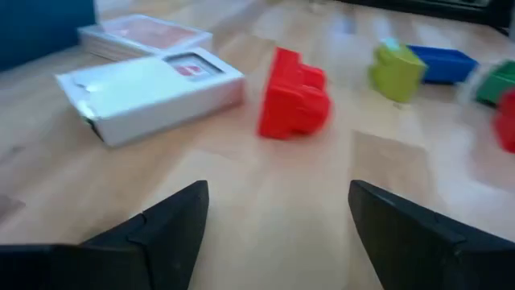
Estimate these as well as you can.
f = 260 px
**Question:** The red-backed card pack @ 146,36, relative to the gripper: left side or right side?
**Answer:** left

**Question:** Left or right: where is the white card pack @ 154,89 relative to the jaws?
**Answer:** Should be left.

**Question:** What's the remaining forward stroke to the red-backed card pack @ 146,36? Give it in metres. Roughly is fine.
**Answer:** I'd say 0.14 m.

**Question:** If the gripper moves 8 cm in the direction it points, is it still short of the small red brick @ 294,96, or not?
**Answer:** no

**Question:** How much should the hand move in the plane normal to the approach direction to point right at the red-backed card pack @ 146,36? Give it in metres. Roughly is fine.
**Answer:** You'd move 0.11 m left and 0.07 m up.

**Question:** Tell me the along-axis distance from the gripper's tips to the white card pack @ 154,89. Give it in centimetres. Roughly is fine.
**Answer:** Around 6 cm to go.

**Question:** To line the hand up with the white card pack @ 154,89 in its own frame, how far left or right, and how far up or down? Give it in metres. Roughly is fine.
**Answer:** Go 0.07 m left and 0.04 m up.

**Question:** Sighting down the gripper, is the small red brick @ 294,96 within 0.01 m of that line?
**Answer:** no

